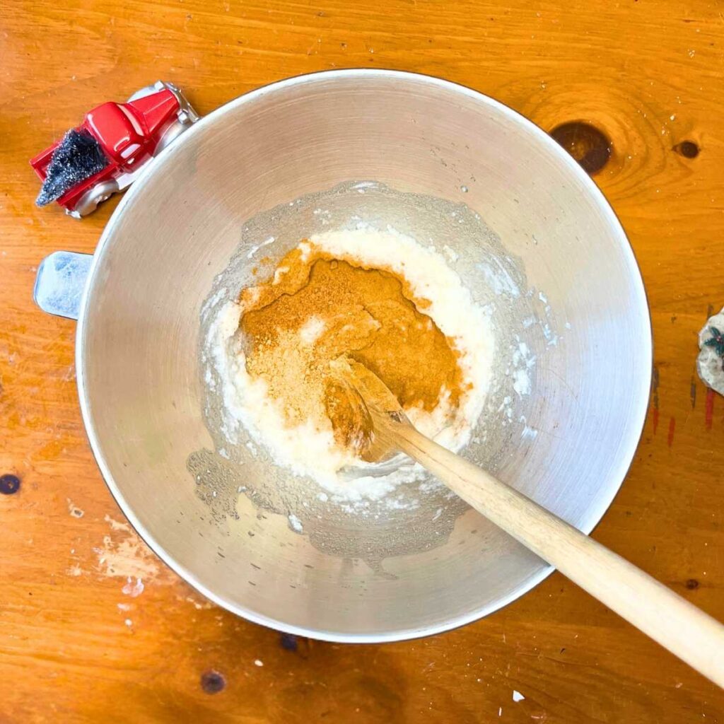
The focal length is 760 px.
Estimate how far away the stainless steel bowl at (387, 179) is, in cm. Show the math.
Edges: (77, 356), (651, 356)
Real span: about 22.0 cm
Span in pixels = 651 - 77 = 574 px
Depth = focal length * real span / span in pixels = 760 * 22.0 / 574 = 29.1 cm
